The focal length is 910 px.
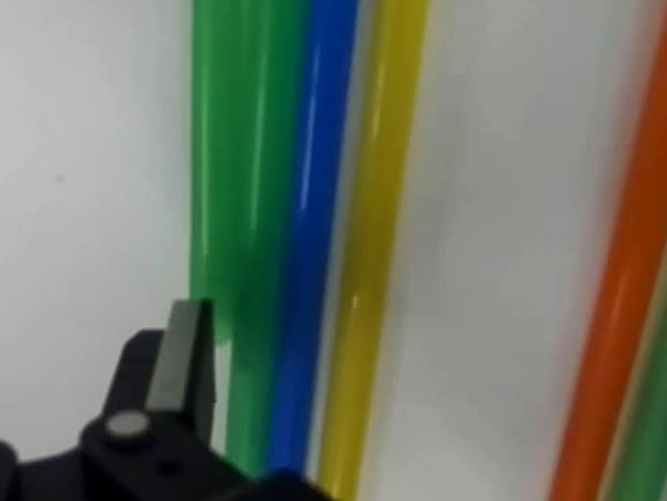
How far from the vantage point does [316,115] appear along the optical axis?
0.467ft

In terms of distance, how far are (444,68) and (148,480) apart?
7.5 cm

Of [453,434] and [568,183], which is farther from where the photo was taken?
[453,434]

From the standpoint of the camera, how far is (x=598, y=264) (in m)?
0.149

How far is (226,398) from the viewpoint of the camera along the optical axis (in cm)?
17.5

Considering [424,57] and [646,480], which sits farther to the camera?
[646,480]

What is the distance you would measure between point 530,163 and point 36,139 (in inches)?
3.34

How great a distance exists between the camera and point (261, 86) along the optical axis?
0.142m

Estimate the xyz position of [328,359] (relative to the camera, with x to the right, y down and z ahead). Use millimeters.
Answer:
(-1, 20, 167)

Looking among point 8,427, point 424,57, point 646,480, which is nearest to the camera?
point 424,57

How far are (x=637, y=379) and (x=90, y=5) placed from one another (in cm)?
11.0

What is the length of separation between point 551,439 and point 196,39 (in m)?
0.093

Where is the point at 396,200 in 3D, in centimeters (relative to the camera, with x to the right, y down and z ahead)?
(1.0, -0.8, 14.9)

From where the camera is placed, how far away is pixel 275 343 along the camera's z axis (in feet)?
0.537

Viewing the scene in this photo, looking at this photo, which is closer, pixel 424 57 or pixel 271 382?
pixel 424 57

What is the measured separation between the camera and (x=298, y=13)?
0.137 meters

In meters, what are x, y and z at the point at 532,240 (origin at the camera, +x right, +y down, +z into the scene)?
(0.032, -0.002, 0.149)

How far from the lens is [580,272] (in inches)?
5.91

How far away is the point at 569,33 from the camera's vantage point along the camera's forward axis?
0.438 feet

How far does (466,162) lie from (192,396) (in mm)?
57

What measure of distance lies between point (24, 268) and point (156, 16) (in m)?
0.058

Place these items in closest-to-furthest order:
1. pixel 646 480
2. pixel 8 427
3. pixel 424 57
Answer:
pixel 424 57 → pixel 646 480 → pixel 8 427

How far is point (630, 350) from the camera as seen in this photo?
153 mm
